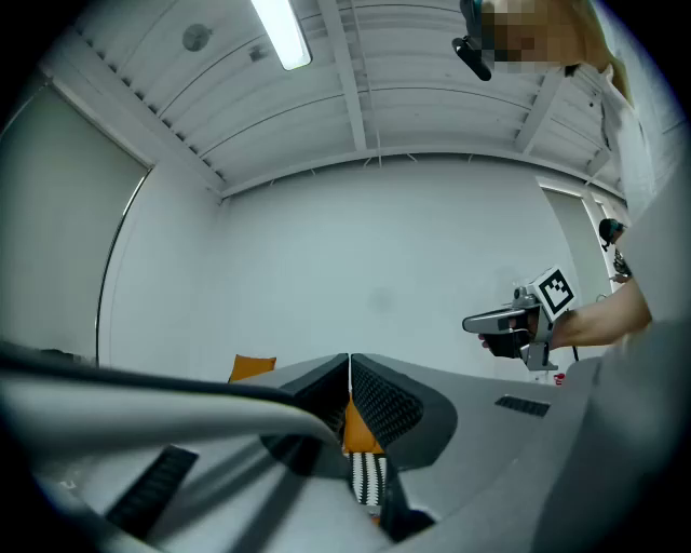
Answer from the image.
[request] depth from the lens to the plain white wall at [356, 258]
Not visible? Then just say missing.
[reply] It's 1.3 m away.
